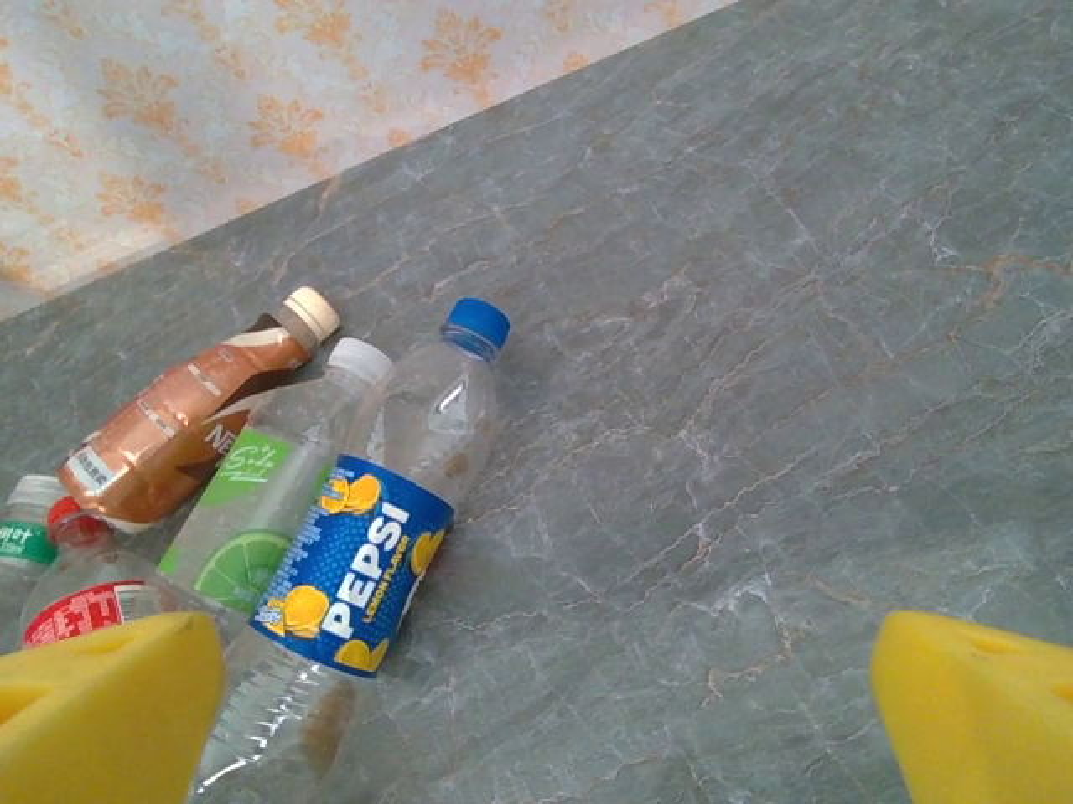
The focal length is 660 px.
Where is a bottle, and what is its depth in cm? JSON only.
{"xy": [304, 662], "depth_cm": 24.4}
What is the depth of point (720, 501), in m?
0.28
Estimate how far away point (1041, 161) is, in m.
0.30
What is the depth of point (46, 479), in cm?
36.9
